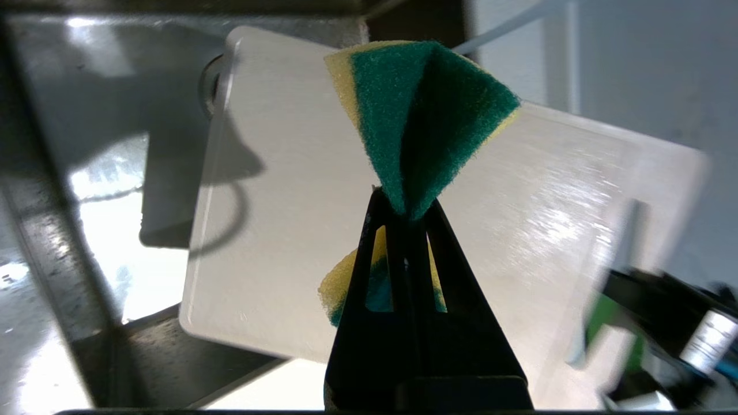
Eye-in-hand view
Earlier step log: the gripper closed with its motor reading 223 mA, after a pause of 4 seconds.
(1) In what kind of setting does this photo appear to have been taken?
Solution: At a metal sink
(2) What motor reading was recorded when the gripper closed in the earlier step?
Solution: 223 mA
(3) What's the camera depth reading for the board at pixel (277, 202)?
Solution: 0.290 m
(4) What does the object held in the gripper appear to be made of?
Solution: It appears to be made of yellow sponge foam with a green, fibrous scouring layer.
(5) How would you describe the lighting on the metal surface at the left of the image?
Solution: Bright glare with dark, distinct shadows
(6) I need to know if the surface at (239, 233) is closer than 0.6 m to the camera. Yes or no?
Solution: yes
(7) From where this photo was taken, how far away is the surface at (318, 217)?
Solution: 0.294 m
